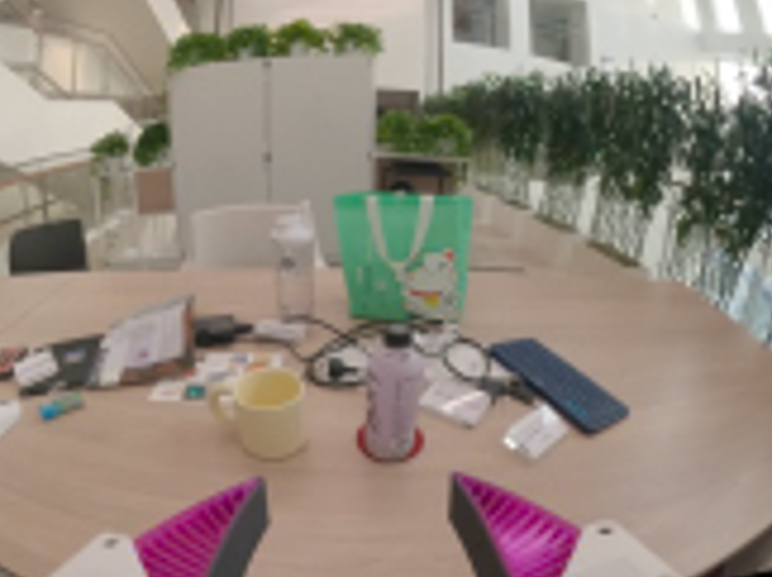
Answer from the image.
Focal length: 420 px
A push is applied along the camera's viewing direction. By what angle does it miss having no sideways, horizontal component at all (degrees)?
69°

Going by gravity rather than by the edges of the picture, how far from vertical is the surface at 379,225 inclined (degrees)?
2°

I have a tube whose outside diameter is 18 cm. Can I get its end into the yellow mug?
no

